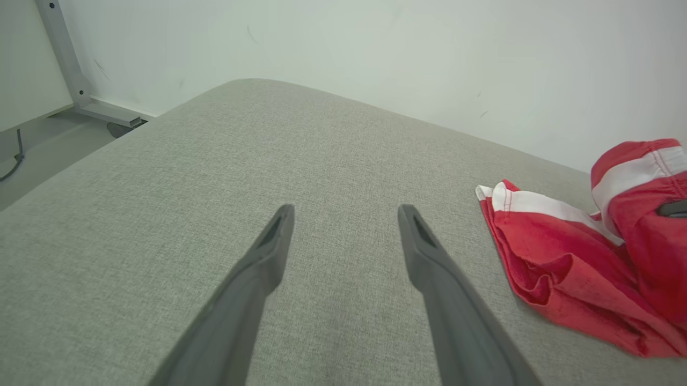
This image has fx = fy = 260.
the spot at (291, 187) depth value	22.8 centimeters
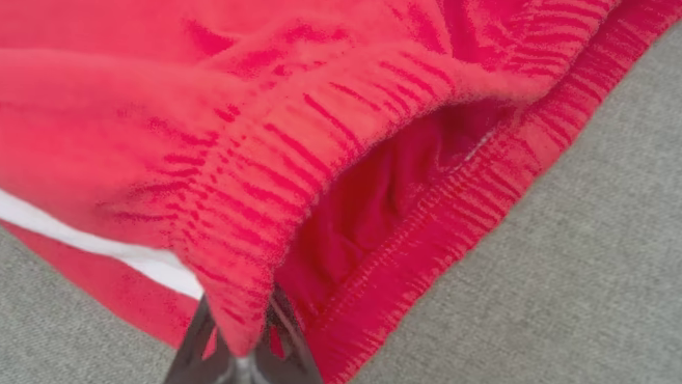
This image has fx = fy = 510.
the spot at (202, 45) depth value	15.1 centimeters
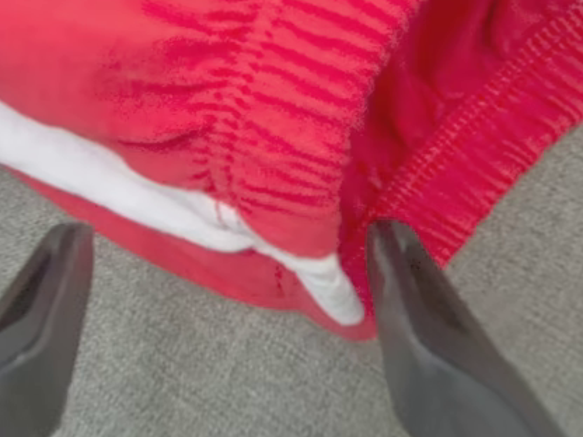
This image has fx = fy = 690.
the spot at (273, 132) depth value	8.1 centimeters
